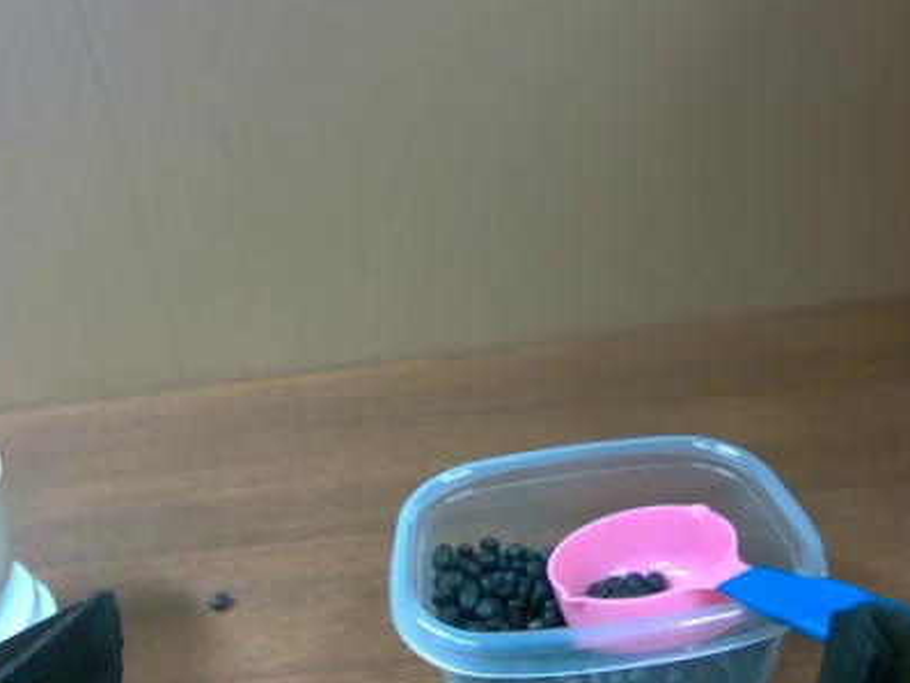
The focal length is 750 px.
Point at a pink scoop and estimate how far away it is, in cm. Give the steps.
Location: (677, 542)
Edge pixels: (548, 578), (736, 547)
Span in pixels = sqrt((736 - 548)^2 + (578 - 547)^2) = 191 px
True span: about 7.7 cm
Depth = focal length * true span / span in pixels = 750 * 7.7 / 191 = 30.2 cm
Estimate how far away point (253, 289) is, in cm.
60.7
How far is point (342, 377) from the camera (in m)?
0.622
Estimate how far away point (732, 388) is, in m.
0.529
